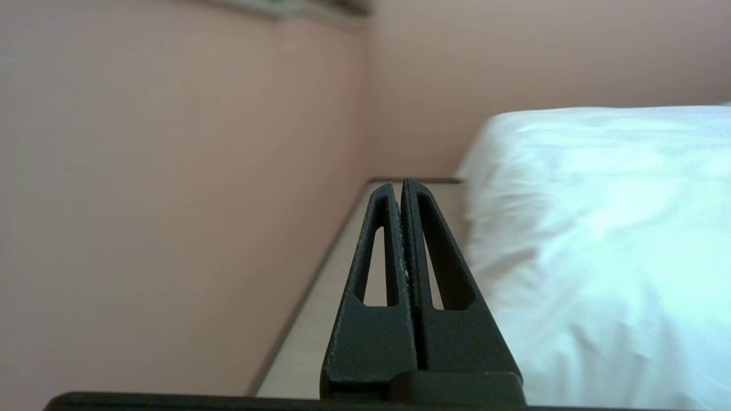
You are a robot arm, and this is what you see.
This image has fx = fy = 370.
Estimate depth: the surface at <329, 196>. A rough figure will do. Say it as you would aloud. One hundred seventy-six centimetres
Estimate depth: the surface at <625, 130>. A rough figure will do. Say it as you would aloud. One hundred twenty-eight centimetres
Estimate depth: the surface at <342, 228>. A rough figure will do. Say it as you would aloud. Two hundred three centimetres
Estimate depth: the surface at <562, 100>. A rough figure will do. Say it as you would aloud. Two hundred forty-five centimetres
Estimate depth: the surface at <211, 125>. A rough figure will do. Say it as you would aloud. Eighty-two centimetres
